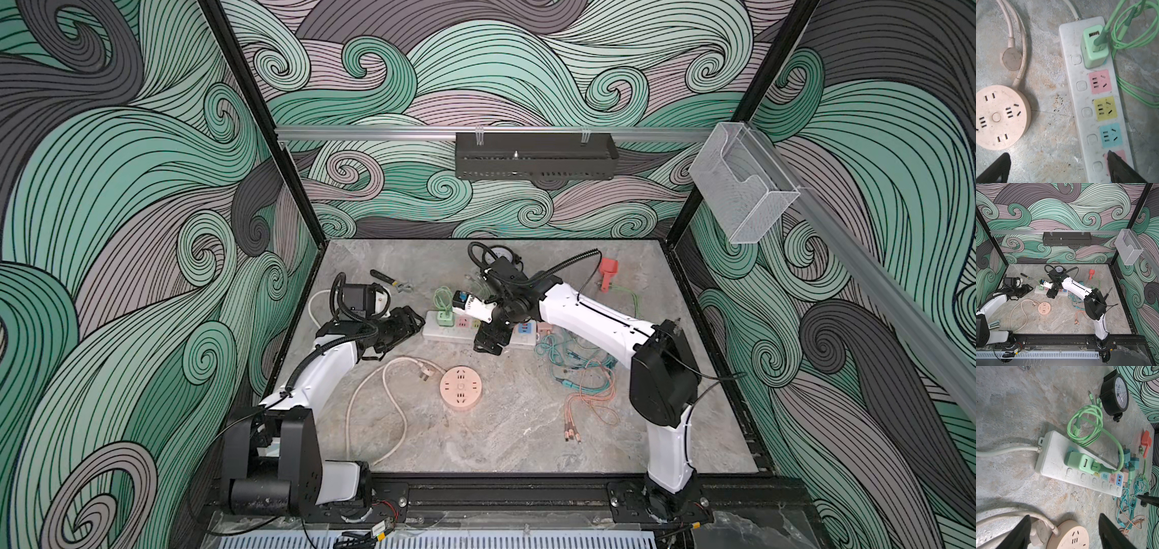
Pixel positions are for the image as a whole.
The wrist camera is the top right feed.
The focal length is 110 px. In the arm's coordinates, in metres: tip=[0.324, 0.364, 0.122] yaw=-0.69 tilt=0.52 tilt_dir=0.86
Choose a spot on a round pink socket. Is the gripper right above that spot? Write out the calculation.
Round pink socket: pixel (997, 116)
Where the gripper would land: (1055, 127)
Offset right in the picture ~ -0.097 m
Offset up in the picture ~ 0.024 m
Picture right, in the arm's axes = (cos(yaw), sin(yaw)) = (cos(-0.69), sin(-0.69)) = (0.771, -0.637)
Picture up, in the arm's axes = (-sin(yaw), cos(yaw)) = (0.637, 0.771)
Move = offset right * picture right + offset up * picture up = -0.097 * (0.771, -0.637) + 0.024 * (0.637, 0.771) = (-0.059, 0.080) m
Goal = tip + move = (0.324, 0.364) + (-0.059, 0.080) = (0.265, 0.444) m
Length of the move = sqrt((-0.059)**2 + 0.080**2) = 0.099 m
Lined up (within 0.02 m)? 0.099 >= 0.02, so no
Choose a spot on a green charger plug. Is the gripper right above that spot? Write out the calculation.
Green charger plug: pixel (1092, 46)
Where the gripper would land: (1055, 127)
Offset right in the picture ~ 0.043 m
Offset up in the picture ~ 0.107 m
Picture right, in the arm's axes = (cos(yaw), sin(yaw)) = (cos(-0.69), sin(-0.69)) = (0.771, -0.637)
Picture up, in the arm's axes = (-sin(yaw), cos(yaw)) = (0.637, 0.771)
Move = offset right * picture right + offset up * picture up = 0.043 * (0.771, -0.637) + 0.107 * (0.637, 0.771) = (0.101, 0.055) m
Goal = tip + move = (0.324, 0.364) + (0.101, 0.055) = (0.425, 0.419) m
Length of the move = sqrt(0.101**2 + 0.055**2) = 0.115 m
Lined up (within 0.02 m)? 0.115 >= 0.02, so no
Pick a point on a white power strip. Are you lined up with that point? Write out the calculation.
White power strip: pixel (1069, 42)
Where the gripper would land: (1055, 127)
Offset right in the picture ~ 0.023 m
Offset up in the picture ~ 0.138 m
Picture right, in the arm's axes = (cos(yaw), sin(yaw)) = (cos(-0.69), sin(-0.69)) = (0.771, -0.637)
Picture up, in the arm's axes = (-sin(yaw), cos(yaw)) = (0.637, 0.771)
Move = offset right * picture right + offset up * picture up = 0.023 * (0.771, -0.637) + 0.138 * (0.637, 0.771) = (0.106, 0.092) m
Goal = tip + move = (0.324, 0.364) + (0.106, 0.092) = (0.430, 0.456) m
Length of the move = sqrt(0.106**2 + 0.092**2) = 0.140 m
Lined up (within 0.02 m)? 0.140 >= 0.02, so no
